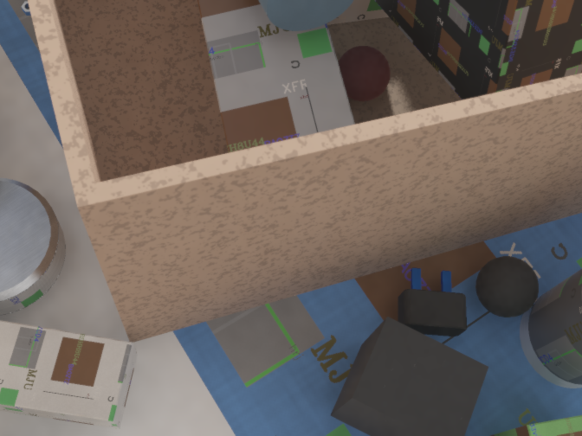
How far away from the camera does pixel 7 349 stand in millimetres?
419

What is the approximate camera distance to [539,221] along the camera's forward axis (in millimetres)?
524

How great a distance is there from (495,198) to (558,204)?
0.091 meters

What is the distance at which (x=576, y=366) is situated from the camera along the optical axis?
0.447 meters

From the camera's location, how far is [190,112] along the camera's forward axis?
0.534 meters

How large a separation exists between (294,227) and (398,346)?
10.5 cm

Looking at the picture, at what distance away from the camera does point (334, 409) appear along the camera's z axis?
0.452m

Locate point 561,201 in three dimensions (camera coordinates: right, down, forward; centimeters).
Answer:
(19.0, -1.2, 49.0)

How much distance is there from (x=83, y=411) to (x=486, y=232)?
0.292 m

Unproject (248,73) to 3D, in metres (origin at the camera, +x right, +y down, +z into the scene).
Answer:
(-0.024, -0.083, 0.411)

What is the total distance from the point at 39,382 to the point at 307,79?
23.2 cm

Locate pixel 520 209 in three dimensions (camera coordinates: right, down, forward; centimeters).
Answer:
(15.6, -0.6, 47.4)

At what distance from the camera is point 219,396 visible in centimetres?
45.9

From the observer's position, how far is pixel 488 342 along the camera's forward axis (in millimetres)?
494

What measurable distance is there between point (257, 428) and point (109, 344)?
10.8 centimetres

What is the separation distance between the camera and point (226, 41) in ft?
1.377

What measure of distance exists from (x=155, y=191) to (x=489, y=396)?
30.9cm

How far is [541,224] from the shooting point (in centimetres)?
53.6
